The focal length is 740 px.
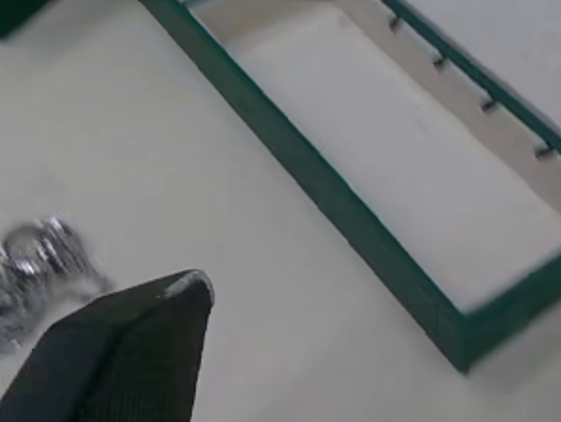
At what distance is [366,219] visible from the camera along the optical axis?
0.185 m

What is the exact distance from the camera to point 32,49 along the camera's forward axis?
0.274 m

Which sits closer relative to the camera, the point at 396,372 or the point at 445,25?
the point at 396,372

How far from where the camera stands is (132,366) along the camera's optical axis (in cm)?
7.5

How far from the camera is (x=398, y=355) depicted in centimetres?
18.0

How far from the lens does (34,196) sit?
231mm

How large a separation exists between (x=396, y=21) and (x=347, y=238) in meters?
0.074

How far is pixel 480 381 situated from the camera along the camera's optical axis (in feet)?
0.563

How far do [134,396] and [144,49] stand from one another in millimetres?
206

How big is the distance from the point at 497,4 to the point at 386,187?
0.227 ft

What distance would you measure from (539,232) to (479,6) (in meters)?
0.077

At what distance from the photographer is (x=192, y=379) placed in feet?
0.312

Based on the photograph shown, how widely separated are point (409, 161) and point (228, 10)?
81 millimetres

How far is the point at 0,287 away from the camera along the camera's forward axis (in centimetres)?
21.3

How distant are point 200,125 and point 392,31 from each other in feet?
0.220

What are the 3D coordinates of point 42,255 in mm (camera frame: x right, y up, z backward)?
(-64, -13, -216)

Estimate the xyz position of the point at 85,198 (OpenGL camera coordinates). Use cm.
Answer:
(-5.5, 0.3, -22.7)

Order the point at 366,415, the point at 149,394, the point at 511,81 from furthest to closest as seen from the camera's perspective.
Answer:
the point at 511,81, the point at 366,415, the point at 149,394

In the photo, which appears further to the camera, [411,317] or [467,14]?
[467,14]

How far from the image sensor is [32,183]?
23.4 centimetres

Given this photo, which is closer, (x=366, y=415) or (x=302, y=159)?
(x=366, y=415)

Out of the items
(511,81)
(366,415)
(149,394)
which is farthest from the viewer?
(511,81)

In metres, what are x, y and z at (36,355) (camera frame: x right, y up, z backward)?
(-0.022, -0.014, -0.073)
